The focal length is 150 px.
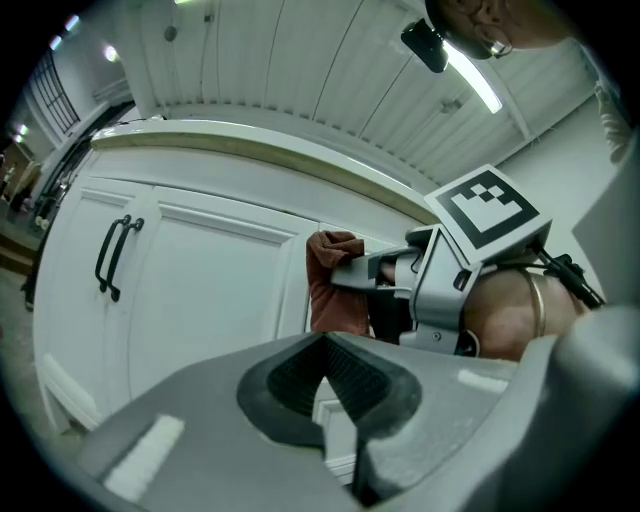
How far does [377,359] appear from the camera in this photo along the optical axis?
65 millimetres

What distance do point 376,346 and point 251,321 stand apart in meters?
0.153

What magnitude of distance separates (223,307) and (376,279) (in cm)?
17.9

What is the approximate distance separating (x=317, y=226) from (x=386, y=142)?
240.6 cm

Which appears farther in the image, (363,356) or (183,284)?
(183,284)

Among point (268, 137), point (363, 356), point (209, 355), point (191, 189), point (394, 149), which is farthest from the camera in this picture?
point (394, 149)

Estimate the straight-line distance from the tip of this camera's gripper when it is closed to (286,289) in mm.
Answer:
99

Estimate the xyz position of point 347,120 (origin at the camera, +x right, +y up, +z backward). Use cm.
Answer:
(35.9, 181.1, -159.2)

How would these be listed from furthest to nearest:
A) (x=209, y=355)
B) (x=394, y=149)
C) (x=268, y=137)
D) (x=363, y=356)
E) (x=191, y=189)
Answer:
(x=394, y=149) > (x=268, y=137) > (x=191, y=189) > (x=209, y=355) > (x=363, y=356)

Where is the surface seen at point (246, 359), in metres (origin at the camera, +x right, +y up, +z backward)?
(-0.039, -0.054, -0.065)

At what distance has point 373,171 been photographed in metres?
0.271

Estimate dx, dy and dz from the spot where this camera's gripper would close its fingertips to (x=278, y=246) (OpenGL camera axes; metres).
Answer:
(-0.068, 0.067, -0.100)

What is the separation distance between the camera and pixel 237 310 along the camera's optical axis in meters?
0.169

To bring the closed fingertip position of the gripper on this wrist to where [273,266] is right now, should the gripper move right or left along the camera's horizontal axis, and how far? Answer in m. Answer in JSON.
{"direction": "left", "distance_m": 0.072}

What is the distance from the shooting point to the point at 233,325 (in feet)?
0.532

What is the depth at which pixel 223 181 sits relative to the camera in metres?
0.203

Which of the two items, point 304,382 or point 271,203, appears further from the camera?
point 271,203

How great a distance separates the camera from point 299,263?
0.684 feet

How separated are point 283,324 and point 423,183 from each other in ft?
9.642

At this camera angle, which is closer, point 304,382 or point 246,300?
point 304,382

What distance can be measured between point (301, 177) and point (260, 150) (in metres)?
0.087

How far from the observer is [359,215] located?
270 mm

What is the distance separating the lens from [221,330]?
0.511 ft

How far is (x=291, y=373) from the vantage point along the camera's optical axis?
0.069m

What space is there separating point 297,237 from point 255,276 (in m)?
0.081

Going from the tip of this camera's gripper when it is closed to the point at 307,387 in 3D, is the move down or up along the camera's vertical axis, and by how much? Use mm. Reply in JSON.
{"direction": "down", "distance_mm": 34}

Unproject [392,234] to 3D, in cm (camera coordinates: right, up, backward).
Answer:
(14.5, 4.4, -28.6)
